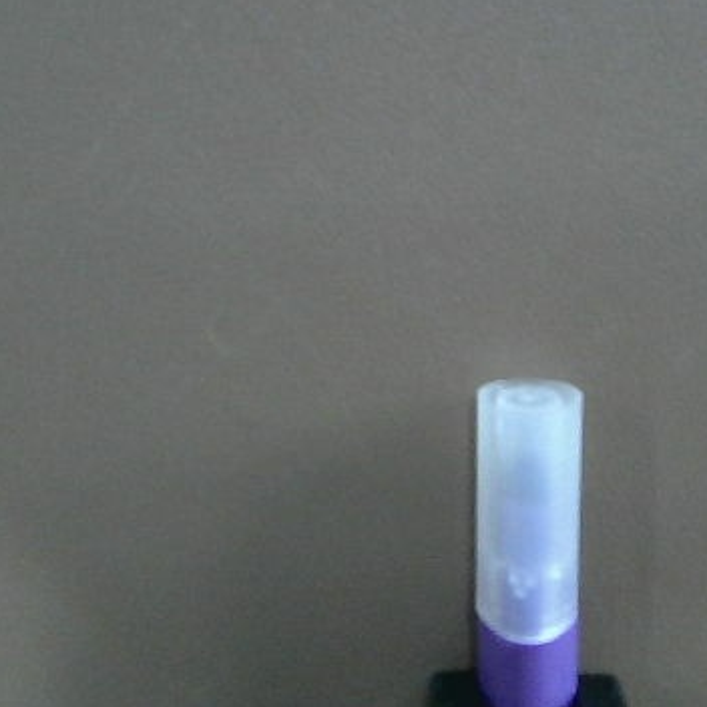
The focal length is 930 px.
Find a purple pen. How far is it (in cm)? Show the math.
Pixel: (529, 418)
Edges: (477, 546), (578, 548)
Span in the image = √((578 - 477)² + (548 - 546)²) = 101 px
True span ≈ 1.5 cm
Distance = focal length × true span / span in the image = 930 × 1.5 / 101 = 13.8 cm
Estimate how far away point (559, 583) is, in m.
0.132
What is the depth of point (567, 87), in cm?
13.7
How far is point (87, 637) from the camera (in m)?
0.151
